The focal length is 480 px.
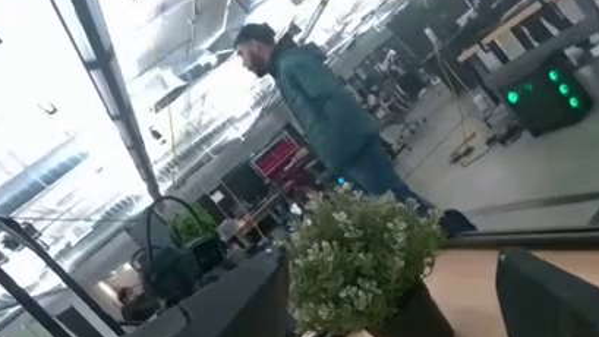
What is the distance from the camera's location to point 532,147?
3345mm

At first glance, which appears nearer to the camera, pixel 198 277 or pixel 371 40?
pixel 198 277

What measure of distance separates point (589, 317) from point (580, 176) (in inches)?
110.29

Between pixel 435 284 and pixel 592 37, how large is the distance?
3.451 metres

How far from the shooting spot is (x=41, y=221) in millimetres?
4270

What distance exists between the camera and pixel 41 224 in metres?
4.266

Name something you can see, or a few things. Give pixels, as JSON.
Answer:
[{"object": "person", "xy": [320, 94]}]

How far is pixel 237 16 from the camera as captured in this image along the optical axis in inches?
178.21

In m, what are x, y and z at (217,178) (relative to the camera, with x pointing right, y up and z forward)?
(-0.727, -0.092, 4.405)

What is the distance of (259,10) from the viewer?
14.873 ft

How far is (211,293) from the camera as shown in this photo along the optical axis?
0.080 metres

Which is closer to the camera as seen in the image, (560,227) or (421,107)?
(560,227)

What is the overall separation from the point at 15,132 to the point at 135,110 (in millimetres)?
916

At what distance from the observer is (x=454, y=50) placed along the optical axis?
4.048m

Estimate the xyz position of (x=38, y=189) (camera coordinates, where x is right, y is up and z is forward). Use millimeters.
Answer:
(-2234, -193, 4346)

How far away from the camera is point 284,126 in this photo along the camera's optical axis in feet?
14.801

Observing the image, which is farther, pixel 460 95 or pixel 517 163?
pixel 460 95

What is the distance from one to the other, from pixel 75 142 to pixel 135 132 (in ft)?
1.693
